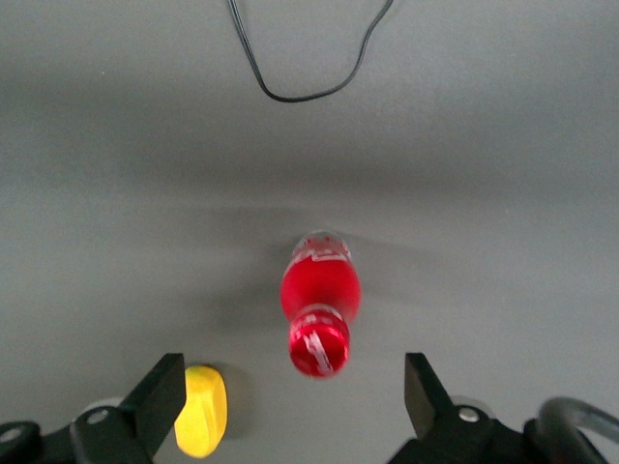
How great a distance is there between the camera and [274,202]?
0.332 metres

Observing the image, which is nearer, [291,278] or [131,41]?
[291,278]

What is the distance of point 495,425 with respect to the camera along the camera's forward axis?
0.317ft

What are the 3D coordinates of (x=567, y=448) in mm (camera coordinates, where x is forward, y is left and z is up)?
(82, -56, -48)

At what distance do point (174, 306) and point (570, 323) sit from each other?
0.371 m

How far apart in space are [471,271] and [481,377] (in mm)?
107

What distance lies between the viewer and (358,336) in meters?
0.351

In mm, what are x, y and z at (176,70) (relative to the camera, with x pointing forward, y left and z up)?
(315, 117, 138)

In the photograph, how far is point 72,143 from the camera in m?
0.327

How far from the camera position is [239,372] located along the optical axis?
0.359 m

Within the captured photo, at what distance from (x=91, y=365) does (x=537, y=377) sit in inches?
17.00

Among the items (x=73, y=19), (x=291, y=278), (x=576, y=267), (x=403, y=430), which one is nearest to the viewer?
(x=291, y=278)

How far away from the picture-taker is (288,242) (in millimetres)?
338

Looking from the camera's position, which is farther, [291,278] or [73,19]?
[73,19]

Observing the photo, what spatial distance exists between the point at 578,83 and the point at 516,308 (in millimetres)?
203

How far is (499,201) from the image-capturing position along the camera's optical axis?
0.328 metres

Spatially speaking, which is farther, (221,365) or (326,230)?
(221,365)

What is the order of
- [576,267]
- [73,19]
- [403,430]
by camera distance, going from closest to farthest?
[73,19] → [576,267] → [403,430]

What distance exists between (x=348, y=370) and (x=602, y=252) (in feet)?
0.839

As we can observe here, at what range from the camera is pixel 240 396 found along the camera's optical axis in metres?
0.363

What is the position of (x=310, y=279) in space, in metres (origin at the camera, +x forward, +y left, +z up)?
(0.207, 0.002, -0.026)

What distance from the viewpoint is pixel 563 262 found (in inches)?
13.23

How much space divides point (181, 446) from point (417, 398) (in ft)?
0.959
